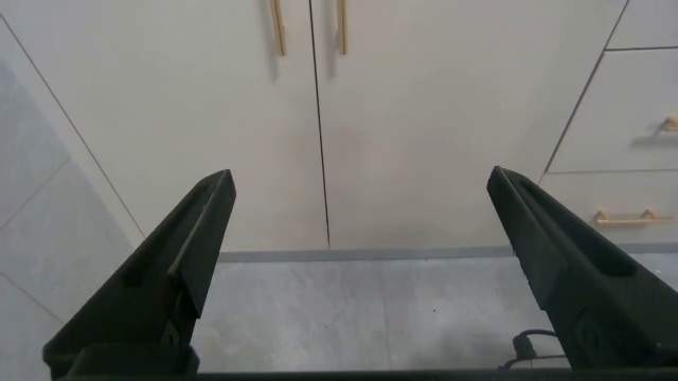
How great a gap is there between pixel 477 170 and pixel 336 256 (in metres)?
0.406

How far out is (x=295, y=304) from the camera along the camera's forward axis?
78.2 centimetres

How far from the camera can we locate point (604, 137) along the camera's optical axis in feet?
1.862

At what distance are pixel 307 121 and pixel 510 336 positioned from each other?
61.2 cm

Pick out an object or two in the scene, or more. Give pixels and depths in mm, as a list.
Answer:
- cupboard doors (425,106): 520 mm

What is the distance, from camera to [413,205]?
2.188 feet

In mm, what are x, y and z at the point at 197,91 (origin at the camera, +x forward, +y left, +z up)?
(494, 203, 147)

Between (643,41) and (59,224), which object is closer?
(643,41)

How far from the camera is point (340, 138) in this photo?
555 millimetres

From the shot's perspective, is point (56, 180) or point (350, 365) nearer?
point (56, 180)

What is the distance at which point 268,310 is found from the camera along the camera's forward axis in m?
0.770

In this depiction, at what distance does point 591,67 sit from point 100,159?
2.547ft

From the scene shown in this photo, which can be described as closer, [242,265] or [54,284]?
[54,284]

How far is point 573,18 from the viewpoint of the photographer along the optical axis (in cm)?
43.8

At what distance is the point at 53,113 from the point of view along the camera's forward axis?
517 millimetres

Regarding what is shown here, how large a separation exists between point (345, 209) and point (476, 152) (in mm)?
255

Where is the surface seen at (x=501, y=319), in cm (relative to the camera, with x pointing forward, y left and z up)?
(74.9, -35.6, -27.5)

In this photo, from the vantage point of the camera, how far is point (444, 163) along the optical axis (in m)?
0.598
